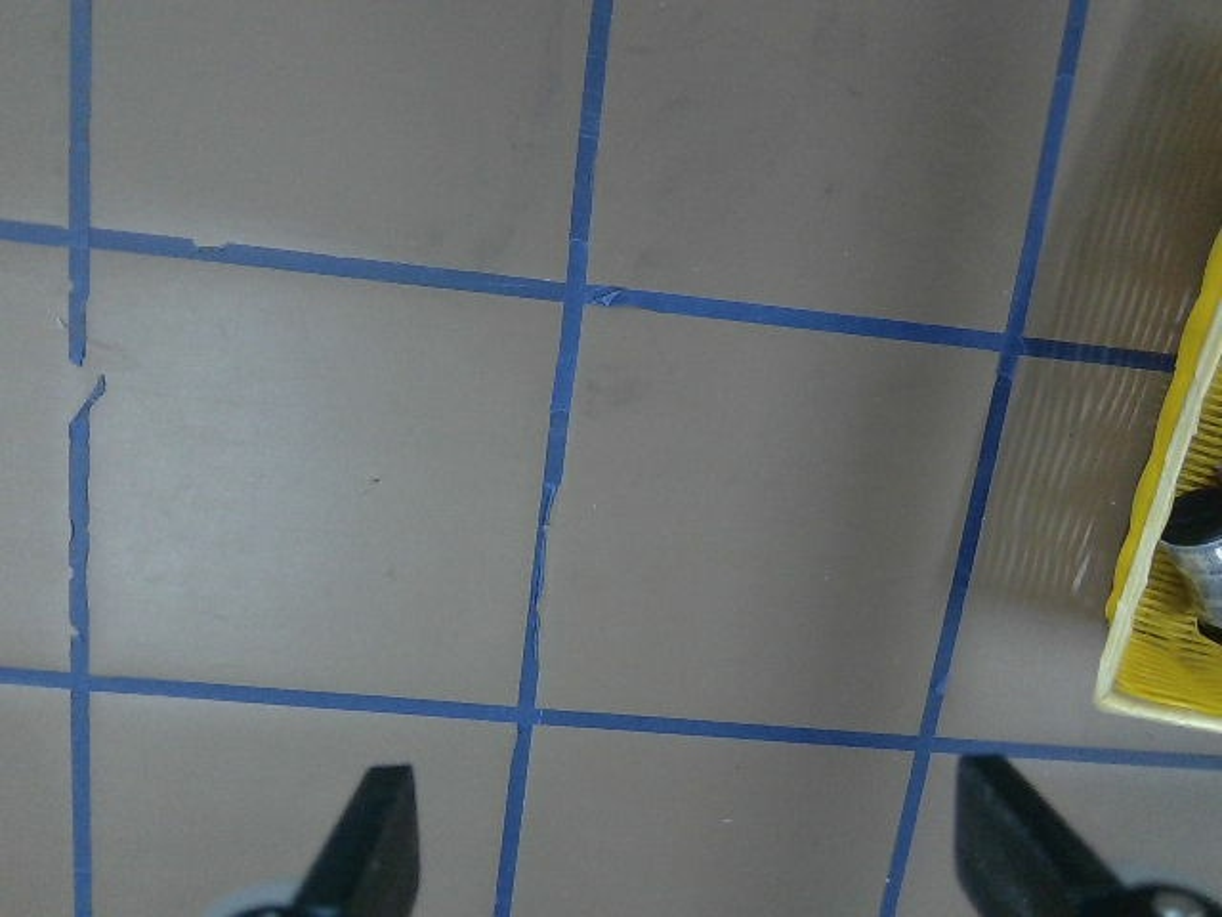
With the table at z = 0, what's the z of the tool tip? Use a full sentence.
The fingertips are 325 mm off the table.
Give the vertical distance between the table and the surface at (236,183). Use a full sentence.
Relative to the table, the height of the surface at (236,183) is 0 mm.
